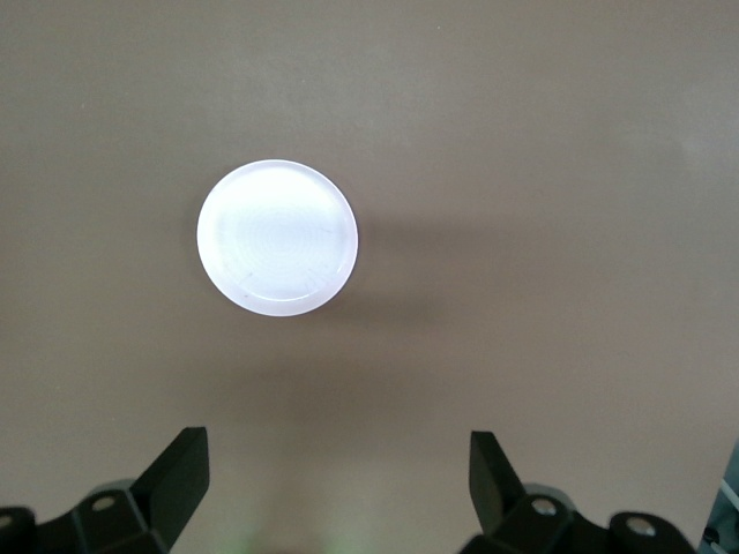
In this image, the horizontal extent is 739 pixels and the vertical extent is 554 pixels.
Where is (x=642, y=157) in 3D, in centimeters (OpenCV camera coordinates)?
(33.1, -14.9, 54.2)

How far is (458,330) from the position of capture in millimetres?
581

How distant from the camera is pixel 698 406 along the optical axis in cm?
63.8

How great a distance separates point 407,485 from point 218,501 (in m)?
0.265

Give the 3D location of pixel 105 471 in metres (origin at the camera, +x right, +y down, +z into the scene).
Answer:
(-0.359, 0.260, 0.596)

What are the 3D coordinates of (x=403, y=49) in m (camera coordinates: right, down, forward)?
(0.034, -0.255, 0.493)

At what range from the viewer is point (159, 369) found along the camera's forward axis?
56.6cm

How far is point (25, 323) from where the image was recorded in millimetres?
538

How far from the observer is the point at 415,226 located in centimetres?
54.4

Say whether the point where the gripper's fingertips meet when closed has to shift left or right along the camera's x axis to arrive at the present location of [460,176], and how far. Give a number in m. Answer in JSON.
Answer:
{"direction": "right", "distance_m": 0.115}

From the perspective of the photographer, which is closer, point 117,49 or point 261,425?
point 117,49

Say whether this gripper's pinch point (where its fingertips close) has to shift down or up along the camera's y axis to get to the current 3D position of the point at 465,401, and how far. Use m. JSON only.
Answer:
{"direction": "down", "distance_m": 0.106}

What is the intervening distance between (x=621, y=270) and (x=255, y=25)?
1.737ft

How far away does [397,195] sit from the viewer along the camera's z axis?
21.00 inches

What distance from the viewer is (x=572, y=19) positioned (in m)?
0.497

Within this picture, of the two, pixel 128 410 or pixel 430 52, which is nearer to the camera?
pixel 430 52

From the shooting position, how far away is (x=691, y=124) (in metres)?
0.536

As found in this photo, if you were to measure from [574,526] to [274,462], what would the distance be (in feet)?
1.884

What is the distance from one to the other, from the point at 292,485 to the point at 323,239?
350 mm

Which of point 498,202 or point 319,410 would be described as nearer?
point 498,202

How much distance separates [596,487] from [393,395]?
34.9 centimetres

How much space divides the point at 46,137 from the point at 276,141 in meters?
0.251

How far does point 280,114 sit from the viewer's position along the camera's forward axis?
1.643 ft

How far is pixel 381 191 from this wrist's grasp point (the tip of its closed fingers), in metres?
0.402

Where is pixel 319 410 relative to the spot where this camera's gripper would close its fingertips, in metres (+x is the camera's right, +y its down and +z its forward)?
(-0.060, 0.116, 0.431)
